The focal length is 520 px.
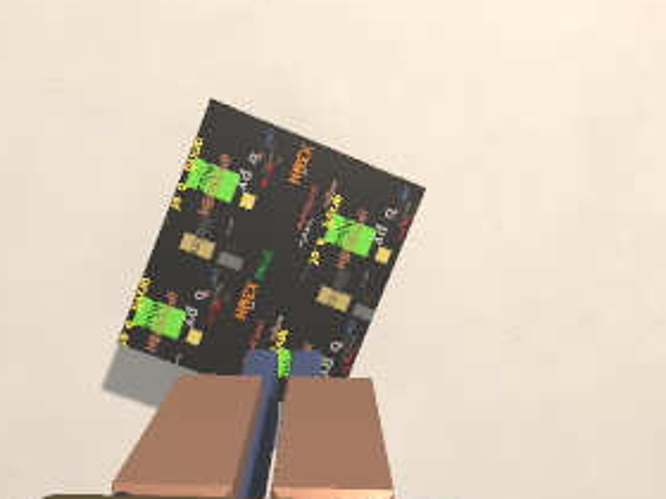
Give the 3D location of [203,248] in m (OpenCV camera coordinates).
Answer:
(-0.058, 0.000, 0.226)

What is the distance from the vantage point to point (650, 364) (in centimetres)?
32.3

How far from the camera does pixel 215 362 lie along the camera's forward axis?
0.231 meters

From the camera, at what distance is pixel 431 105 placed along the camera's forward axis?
293mm

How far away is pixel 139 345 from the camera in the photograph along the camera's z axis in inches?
8.92

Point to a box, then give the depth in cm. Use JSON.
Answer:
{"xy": [269, 250], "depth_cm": 23.0}

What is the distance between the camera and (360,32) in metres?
0.285

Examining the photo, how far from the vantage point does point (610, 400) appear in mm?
322

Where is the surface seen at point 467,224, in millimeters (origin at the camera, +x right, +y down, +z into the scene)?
(76, -14, 302)

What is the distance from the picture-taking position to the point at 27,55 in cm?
26.6

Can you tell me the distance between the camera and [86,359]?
0.929 ft
